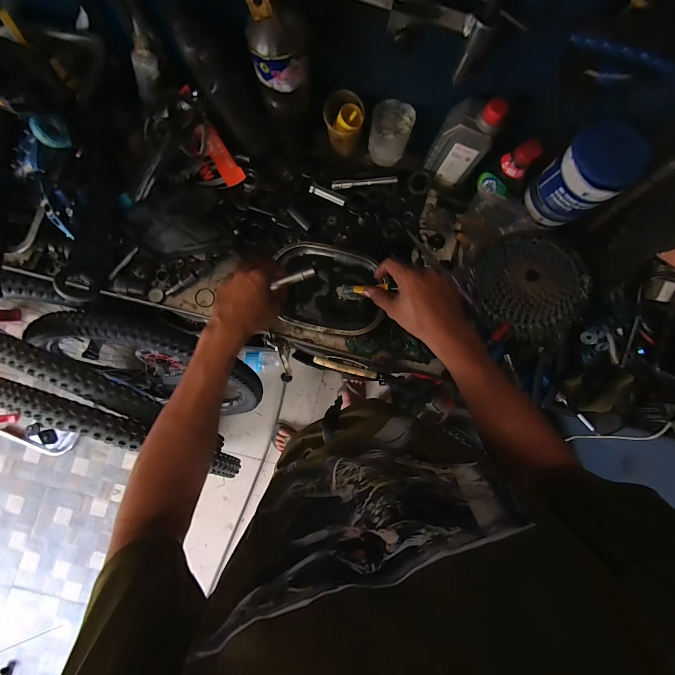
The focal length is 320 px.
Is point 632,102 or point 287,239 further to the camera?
point 287,239

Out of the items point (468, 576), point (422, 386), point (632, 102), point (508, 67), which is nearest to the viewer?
point (468, 576)

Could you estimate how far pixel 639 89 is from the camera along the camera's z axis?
38.0 centimetres

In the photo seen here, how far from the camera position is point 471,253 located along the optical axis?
0.595 metres

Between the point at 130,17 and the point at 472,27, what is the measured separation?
20.06 inches

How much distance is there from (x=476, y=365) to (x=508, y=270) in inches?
10.68

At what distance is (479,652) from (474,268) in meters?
0.560

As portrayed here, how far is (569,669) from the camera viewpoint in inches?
5.83

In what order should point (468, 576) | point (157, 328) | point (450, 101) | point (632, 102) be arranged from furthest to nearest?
point (157, 328), point (450, 101), point (632, 102), point (468, 576)

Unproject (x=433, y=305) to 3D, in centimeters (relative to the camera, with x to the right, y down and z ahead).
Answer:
(11.9, -3.9, 39.1)

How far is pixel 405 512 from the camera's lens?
24.8 centimetres

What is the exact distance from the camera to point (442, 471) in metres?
0.319

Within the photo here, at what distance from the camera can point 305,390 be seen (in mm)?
1409

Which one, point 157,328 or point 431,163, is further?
point 157,328

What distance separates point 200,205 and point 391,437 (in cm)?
51.4

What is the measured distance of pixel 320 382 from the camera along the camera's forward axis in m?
1.407

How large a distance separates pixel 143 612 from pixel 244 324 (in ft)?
0.929

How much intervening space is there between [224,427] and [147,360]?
0.438 m

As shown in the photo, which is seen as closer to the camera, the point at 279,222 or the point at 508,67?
the point at 508,67

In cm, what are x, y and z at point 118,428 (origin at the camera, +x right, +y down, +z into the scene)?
(-50.6, 21.0, 72.7)

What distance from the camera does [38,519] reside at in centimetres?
130.6

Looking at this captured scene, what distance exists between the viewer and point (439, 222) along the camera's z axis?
0.612 metres

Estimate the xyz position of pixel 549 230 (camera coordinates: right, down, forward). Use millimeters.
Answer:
(383, -194, 569)
